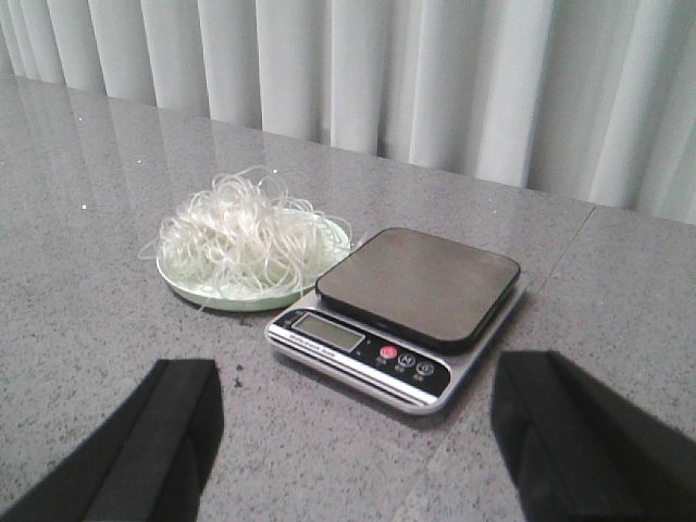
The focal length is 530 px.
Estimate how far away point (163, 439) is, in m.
0.082
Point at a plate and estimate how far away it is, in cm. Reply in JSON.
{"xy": [201, 294], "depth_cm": 45.7}
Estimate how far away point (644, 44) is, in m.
0.588
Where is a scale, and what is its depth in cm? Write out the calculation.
Pixel: (399, 320)
Opposite edges: (326, 272), (484, 348)
Size in the image = √((484 − 326)² + (348 − 272)²) = 175 px
Physical size ≈ 14.1 cm
Depth = focal length × physical size / size in the image = 530 × 14.1 / 175 = 42.7 cm
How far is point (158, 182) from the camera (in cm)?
72.9
